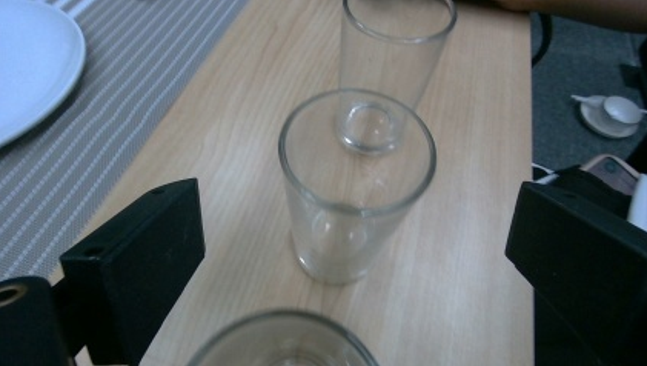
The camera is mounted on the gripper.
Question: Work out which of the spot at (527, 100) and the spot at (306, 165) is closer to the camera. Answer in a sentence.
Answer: That would be the spot at (306, 165).

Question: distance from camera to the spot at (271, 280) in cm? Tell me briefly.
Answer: Looks like 21 cm.

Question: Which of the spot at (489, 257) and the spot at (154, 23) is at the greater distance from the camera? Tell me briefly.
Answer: Farther: the spot at (154, 23)

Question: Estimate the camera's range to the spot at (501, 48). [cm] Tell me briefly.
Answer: Approximately 34 cm.

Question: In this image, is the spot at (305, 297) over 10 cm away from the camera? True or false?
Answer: True

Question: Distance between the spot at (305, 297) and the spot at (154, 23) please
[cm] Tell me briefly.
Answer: About 31 cm, straight-line.

